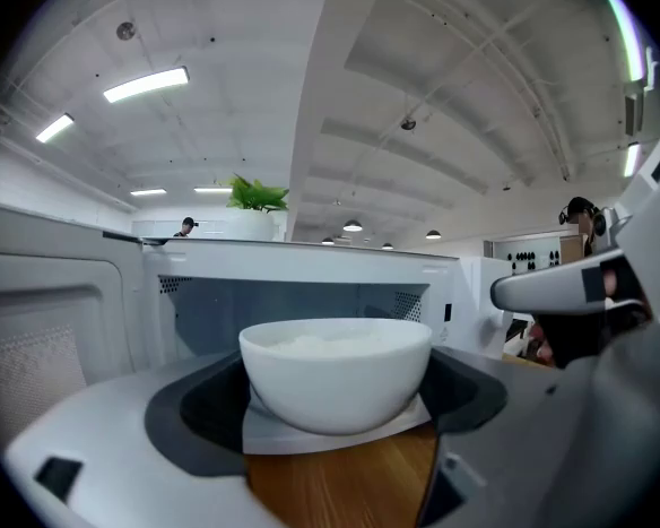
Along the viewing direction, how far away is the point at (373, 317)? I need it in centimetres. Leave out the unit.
30.6
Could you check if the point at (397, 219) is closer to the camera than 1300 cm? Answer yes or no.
yes
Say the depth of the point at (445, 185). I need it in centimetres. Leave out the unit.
400.5
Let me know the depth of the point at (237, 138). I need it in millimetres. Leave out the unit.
2502
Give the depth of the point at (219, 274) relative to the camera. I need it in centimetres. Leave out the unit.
13.1
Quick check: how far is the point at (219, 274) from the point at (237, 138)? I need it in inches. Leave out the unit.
143.8
